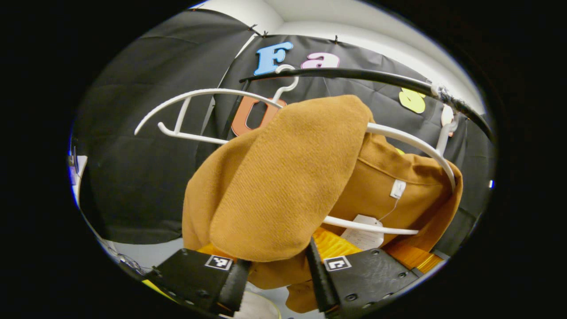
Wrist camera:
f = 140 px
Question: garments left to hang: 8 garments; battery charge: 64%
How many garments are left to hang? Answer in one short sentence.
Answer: There are 8 garments left to hang.

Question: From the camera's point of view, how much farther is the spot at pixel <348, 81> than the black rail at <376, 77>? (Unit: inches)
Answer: 17

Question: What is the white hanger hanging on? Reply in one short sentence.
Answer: The white hanger is hanging on a thin black rail.

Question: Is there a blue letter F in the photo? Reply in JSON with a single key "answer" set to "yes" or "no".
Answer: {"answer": "yes"}

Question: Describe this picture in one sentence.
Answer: A gripper with two black jaws is at a mustard-brown garment on a white hanger, with black fabric and colourful letters behind it.

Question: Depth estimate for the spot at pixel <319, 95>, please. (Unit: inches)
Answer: 23

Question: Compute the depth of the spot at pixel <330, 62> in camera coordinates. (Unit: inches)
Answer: 22

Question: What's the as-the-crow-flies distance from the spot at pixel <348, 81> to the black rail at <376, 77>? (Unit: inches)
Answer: 23

